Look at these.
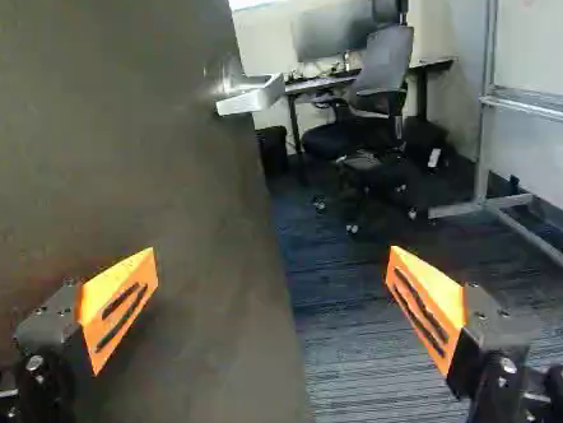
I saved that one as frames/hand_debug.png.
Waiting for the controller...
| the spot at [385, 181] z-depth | 2.2 m |
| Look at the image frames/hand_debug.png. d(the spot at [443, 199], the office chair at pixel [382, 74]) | 0.9 m |
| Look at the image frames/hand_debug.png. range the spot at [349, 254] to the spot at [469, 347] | 1.5 m |
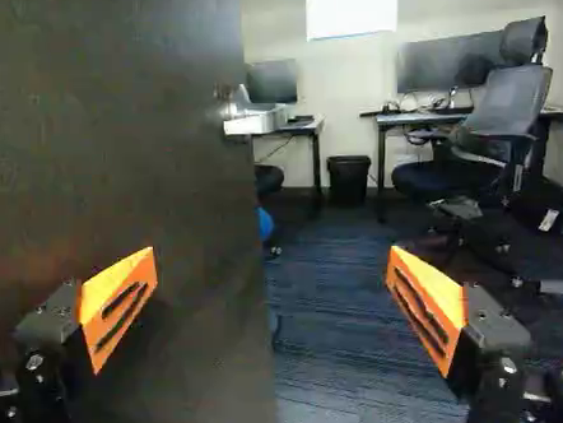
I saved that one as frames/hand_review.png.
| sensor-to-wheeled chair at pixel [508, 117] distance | 1.5 m |
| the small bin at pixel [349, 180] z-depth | 2.6 m |
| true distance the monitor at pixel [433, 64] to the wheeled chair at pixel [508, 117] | 1.0 m |
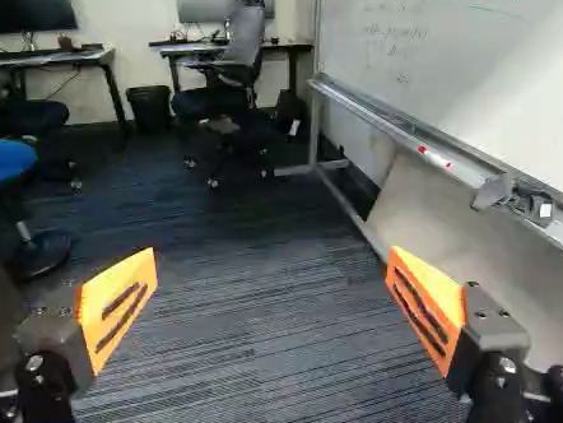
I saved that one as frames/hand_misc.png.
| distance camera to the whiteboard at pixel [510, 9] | 0.6 m |
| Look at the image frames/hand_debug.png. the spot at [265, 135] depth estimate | 2.7 m |
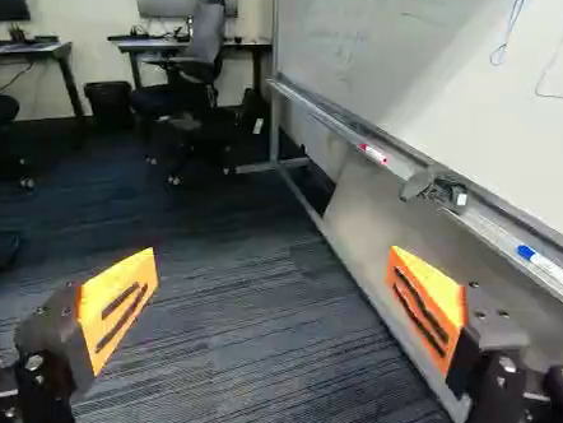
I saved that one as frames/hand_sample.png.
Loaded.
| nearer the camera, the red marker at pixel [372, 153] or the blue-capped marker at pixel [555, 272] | The blue-capped marker |
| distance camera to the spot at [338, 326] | 1.2 m |
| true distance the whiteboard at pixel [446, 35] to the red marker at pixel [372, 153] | 0.4 m |
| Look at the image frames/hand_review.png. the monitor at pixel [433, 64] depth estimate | 2.3 m |
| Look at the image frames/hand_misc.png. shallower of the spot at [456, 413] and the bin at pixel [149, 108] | The spot at [456, 413] |
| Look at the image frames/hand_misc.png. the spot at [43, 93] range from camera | 2.5 m |
